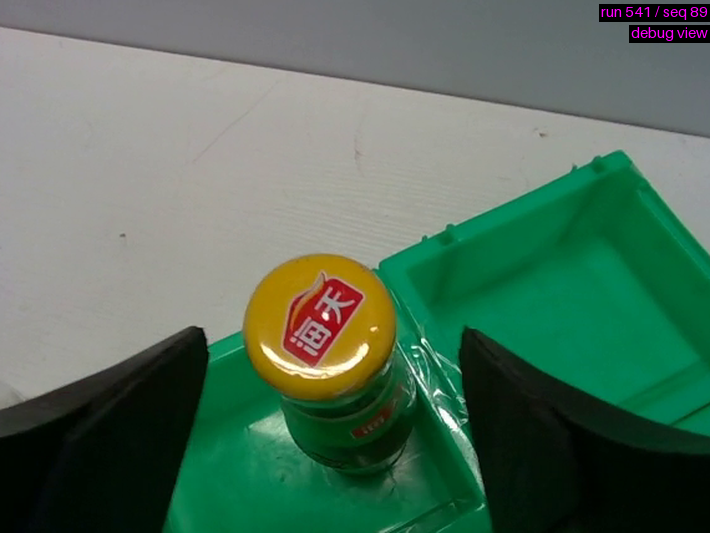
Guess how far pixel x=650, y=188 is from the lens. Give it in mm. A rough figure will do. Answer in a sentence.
Along the camera's viewing axis, pixel x=650, y=188 is 282 mm out.
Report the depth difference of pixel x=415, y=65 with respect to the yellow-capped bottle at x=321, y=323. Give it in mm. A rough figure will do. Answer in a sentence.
Along the optical axis, pixel x=415, y=65 is offset behind the yellow-capped bottle at x=321, y=323 by 259 mm.
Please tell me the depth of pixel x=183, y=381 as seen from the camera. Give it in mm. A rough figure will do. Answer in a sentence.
Pixel x=183, y=381 is at a depth of 132 mm.
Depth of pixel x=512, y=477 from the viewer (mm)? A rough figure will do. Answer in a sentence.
By my estimate, pixel x=512, y=477 is 101 mm from the camera.
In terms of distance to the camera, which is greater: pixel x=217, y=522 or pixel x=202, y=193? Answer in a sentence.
Seen from the camera, of pixel x=217, y=522 and pixel x=202, y=193 the further one is pixel x=202, y=193.
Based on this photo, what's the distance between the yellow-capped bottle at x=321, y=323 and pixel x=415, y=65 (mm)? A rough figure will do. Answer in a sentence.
The Euclidean distance from the yellow-capped bottle at x=321, y=323 to pixel x=415, y=65 measures 307 mm.
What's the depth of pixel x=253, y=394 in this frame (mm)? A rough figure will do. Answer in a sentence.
Seen from the camera, pixel x=253, y=394 lies at a depth of 266 mm.
